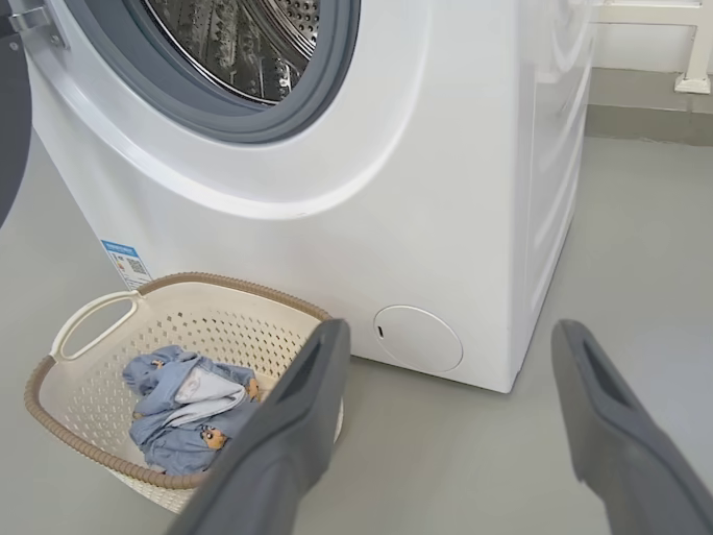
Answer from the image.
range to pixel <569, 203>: 0.73 meters
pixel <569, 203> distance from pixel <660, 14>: 0.55 meters
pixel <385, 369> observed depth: 0.65 meters
